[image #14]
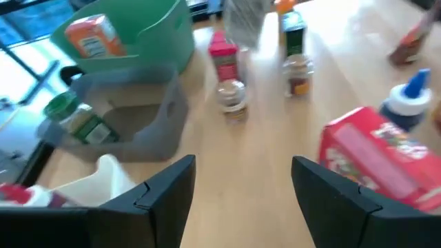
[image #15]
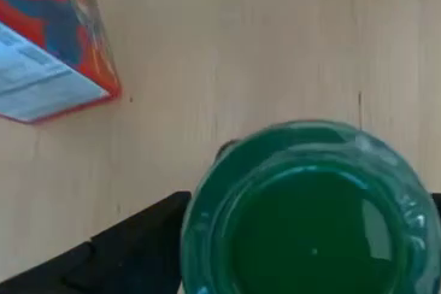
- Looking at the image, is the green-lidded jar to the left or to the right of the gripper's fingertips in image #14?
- left
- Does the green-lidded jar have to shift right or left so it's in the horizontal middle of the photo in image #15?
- left
